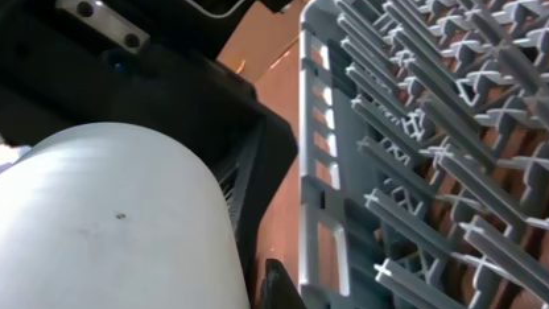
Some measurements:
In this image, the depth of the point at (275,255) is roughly 49 centimetres.
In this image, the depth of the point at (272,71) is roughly 84 centimetres.
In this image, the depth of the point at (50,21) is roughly 15 centimetres.
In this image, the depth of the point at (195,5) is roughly 15 centimetres.
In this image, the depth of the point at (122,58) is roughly 15 centimetres.
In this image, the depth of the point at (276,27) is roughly 84 centimetres.
